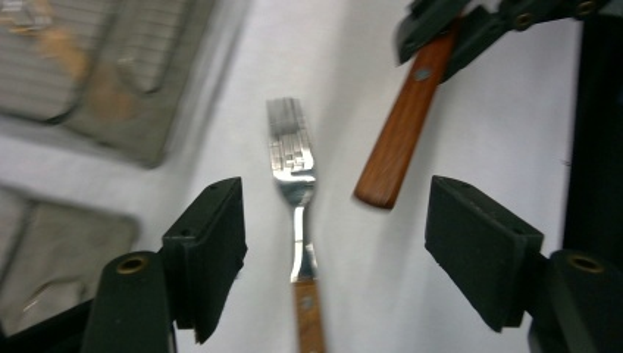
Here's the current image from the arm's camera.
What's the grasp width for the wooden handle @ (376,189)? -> roughly 14 mm
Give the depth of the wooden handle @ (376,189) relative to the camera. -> roughly 123 mm
